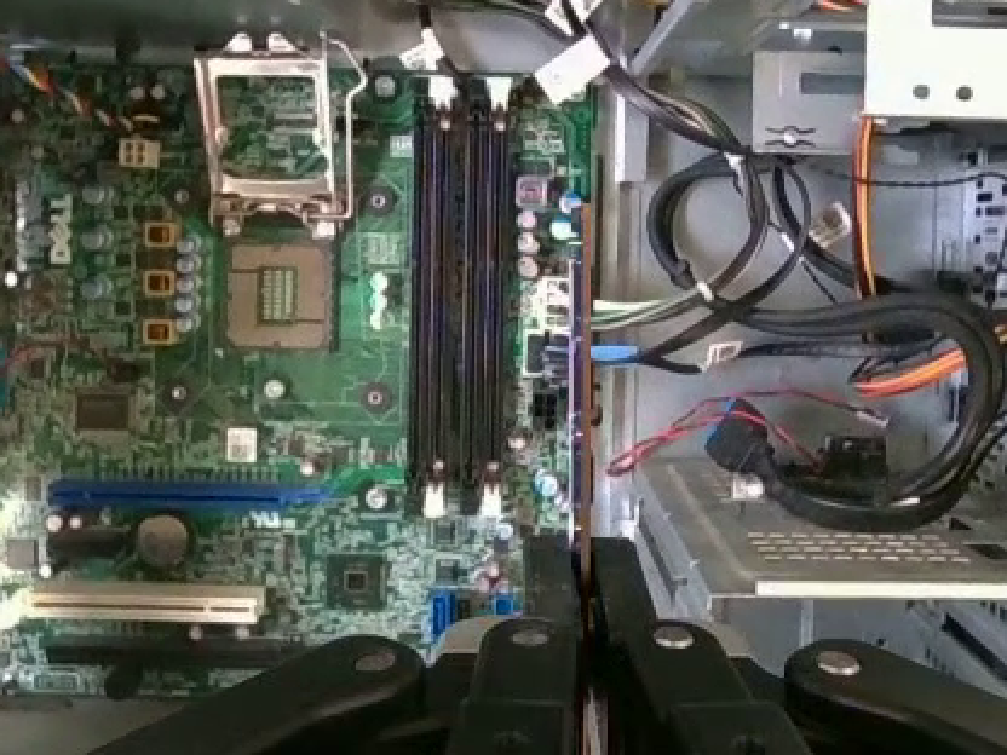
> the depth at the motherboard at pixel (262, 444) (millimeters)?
368 mm.
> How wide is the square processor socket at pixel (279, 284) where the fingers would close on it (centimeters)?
4.1 cm.
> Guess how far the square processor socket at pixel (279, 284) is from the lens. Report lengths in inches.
14.3 in.
